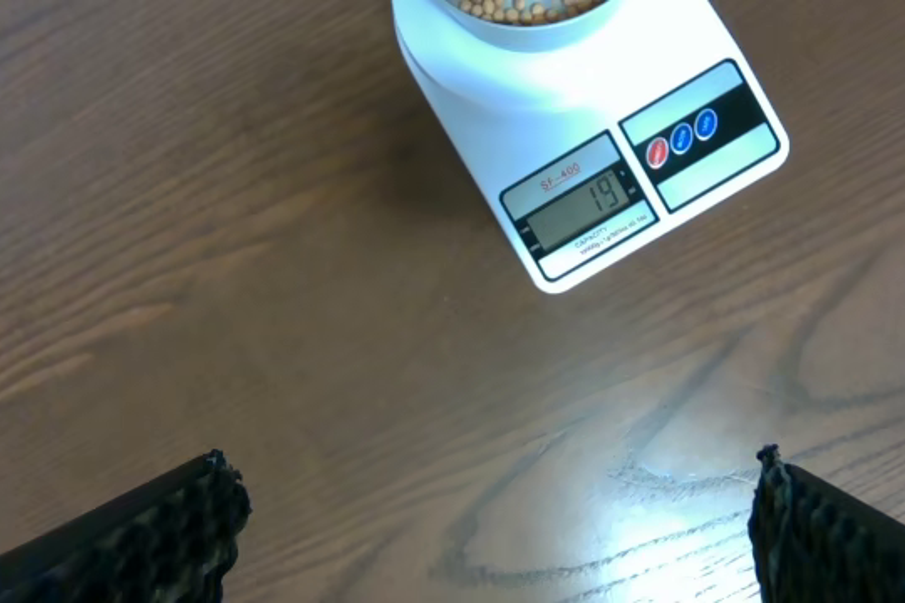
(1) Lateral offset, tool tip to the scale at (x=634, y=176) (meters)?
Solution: Best guess: 0.069 meters right.
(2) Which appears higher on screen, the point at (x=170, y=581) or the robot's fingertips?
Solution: In the frame, the robot's fingertips appear higher than the point at (x=170, y=581).
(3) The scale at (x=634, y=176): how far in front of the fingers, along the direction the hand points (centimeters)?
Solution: Looks like 21.3 centimeters.
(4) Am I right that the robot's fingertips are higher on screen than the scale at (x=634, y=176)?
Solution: No.
